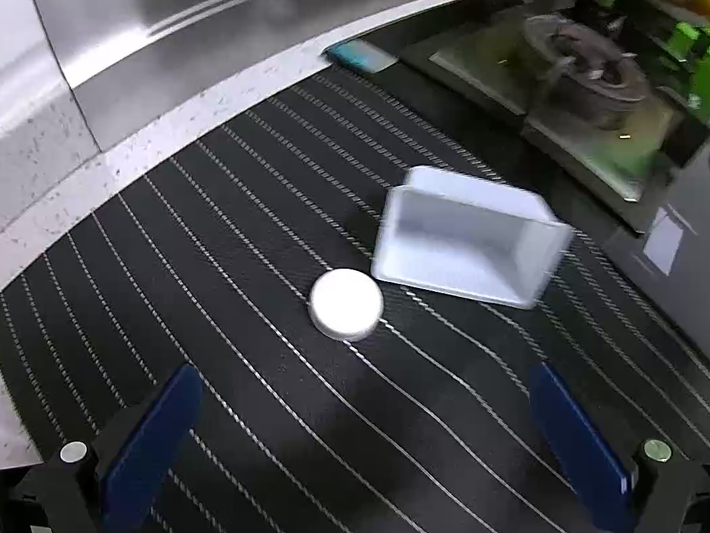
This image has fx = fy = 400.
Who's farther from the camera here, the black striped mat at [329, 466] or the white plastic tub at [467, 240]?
My answer is the white plastic tub.
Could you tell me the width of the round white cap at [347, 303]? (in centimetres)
Around 3.3 centimeters across.
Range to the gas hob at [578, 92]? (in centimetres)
The depth is 25.3 centimeters.
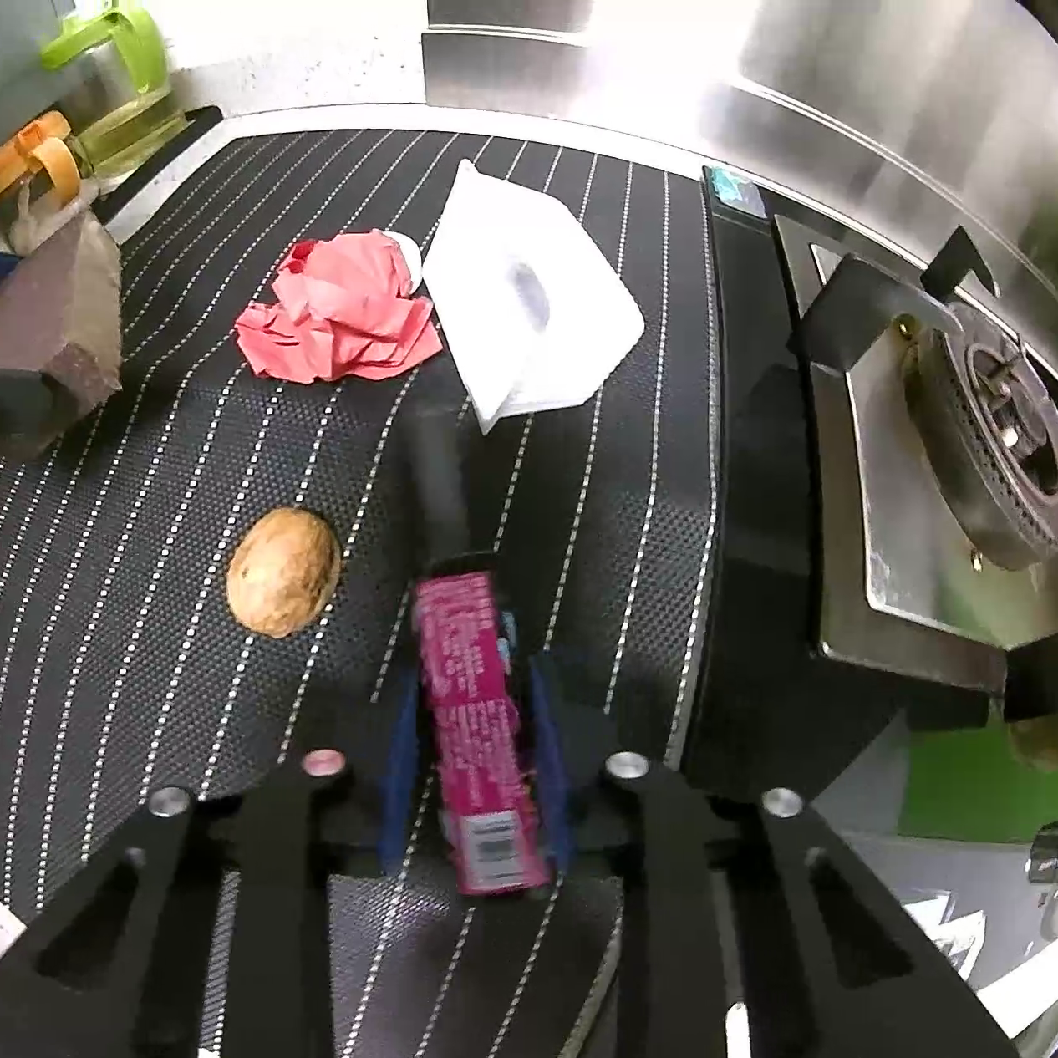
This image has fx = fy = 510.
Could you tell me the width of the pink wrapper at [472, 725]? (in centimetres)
Around 1.8 centimeters across.
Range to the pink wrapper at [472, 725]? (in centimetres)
The depth is 10.5 centimeters.
